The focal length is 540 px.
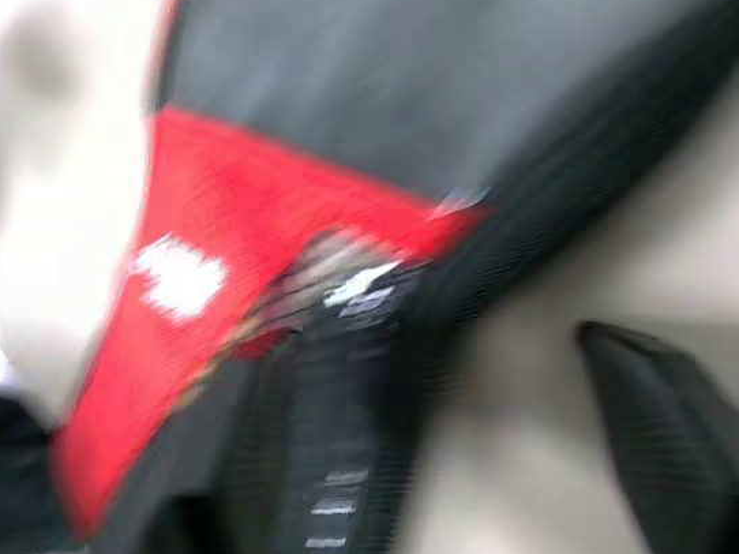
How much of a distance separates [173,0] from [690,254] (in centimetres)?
17.7

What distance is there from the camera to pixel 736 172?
3.50 inches

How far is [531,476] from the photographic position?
0.330 feet

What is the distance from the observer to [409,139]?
11.4 cm

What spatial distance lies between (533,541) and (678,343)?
0.045m

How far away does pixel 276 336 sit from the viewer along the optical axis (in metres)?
0.117

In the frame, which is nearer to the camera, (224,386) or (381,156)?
(224,386)

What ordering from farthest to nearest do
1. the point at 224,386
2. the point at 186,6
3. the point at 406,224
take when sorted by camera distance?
the point at 186,6 > the point at 406,224 > the point at 224,386

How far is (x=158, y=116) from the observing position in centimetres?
15.7

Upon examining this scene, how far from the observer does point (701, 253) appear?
0.090 metres

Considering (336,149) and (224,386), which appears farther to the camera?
(336,149)

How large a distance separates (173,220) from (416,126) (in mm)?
74

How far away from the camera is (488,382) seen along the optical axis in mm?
108

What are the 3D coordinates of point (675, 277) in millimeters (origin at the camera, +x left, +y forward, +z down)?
(-54, 92, 0)

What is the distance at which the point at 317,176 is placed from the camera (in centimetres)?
11.9

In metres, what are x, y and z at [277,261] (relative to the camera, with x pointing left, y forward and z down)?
(0.021, 0.123, -0.003)

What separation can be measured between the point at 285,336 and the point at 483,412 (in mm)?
44

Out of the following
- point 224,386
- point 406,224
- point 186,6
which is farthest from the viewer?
point 186,6

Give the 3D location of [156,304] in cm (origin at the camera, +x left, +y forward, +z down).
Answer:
(5.8, 14.8, 0.8)

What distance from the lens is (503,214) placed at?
0.306 ft

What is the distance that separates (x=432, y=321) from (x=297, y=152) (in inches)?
2.34

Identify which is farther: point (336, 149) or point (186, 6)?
point (186, 6)

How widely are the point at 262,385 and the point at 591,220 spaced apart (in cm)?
6.5
